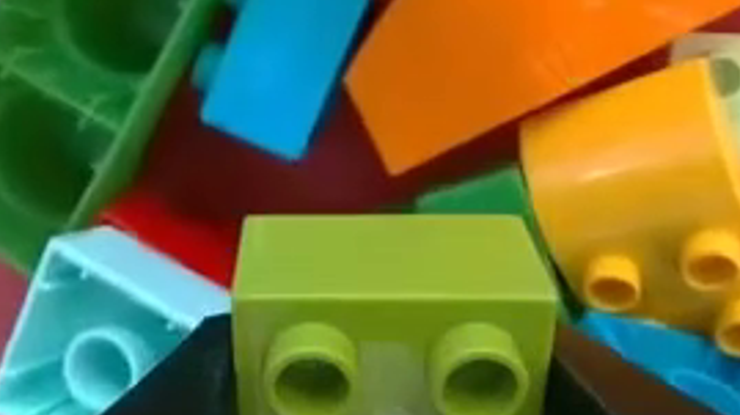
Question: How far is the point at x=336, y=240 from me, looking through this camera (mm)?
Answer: 102

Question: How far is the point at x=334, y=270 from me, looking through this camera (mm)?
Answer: 95

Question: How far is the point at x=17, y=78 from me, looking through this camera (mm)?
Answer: 151

